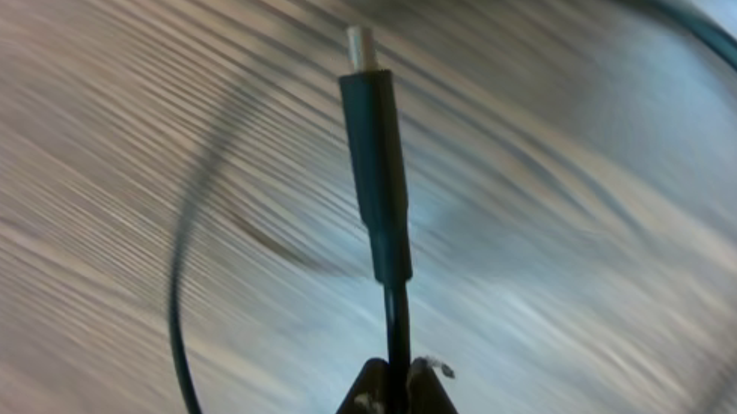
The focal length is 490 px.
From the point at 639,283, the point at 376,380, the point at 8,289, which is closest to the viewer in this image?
the point at 376,380

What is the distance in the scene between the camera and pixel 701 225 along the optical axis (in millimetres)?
129

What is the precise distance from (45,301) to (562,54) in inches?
10.42

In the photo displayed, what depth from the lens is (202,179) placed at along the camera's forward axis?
18.4 centimetres

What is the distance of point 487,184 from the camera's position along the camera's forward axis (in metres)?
0.146

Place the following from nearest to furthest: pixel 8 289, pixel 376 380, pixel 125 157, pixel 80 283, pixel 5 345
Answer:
pixel 376 380
pixel 125 157
pixel 80 283
pixel 8 289
pixel 5 345

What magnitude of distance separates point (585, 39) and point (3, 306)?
305 mm

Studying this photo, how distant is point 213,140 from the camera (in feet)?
0.573

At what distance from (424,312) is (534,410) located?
5.7 cm

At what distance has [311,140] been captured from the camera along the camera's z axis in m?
0.161

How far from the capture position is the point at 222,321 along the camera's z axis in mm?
216

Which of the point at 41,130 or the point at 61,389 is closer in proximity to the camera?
the point at 41,130

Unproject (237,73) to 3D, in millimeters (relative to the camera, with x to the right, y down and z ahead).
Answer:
(-41, -43, 160)

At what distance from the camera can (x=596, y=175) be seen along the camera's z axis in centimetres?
13.4

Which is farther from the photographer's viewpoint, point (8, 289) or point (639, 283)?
point (8, 289)

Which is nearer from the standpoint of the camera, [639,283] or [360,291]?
[639,283]

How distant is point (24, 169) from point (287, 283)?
12.4 cm

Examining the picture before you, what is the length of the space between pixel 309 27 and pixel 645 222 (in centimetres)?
11.2

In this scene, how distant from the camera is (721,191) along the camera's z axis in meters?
0.124

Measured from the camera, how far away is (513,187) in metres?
0.144

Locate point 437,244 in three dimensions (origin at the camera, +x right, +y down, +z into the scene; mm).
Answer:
(23, 13, 162)

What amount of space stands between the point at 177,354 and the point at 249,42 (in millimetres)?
158

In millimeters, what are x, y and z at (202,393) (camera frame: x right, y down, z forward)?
(-81, 92, 246)
